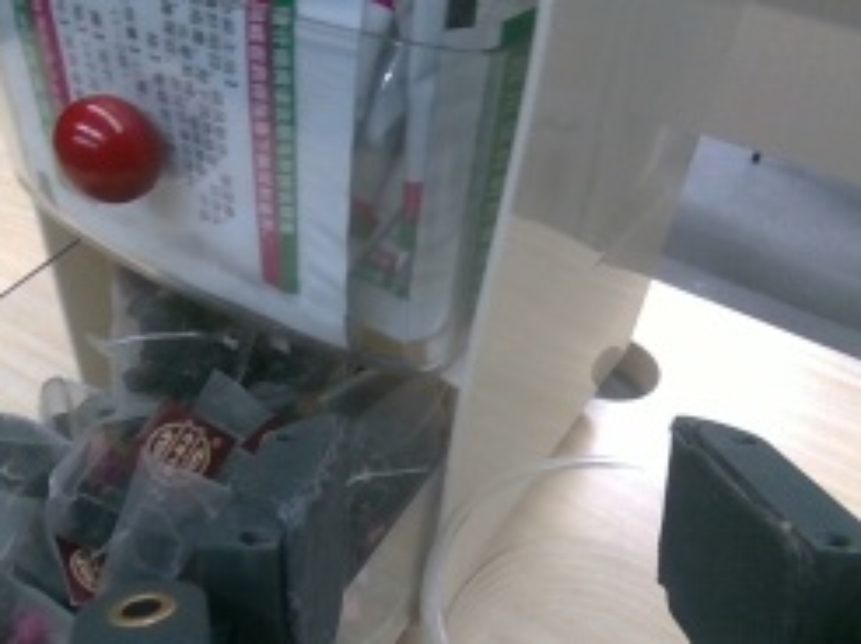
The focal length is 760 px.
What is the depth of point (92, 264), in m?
0.202
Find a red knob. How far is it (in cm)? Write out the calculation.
Pixel: (106, 138)
Edge pixels: (106, 96), (106, 201)
Apparent size = 201 − 96 = 105 px
True size ≈ 1.7 cm
Distance = focal length × true size / apparent size = 760 × 1.7 / 105 = 12.3 cm
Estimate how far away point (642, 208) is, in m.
0.210
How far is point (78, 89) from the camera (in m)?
0.136
